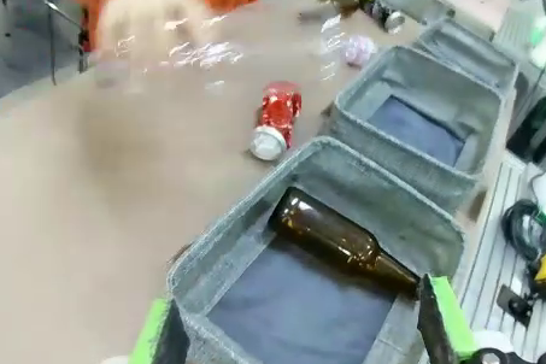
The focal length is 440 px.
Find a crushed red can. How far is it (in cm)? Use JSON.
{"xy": [275, 113], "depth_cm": 56.8}
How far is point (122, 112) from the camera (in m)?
0.555
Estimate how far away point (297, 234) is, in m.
0.463
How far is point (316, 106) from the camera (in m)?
0.685
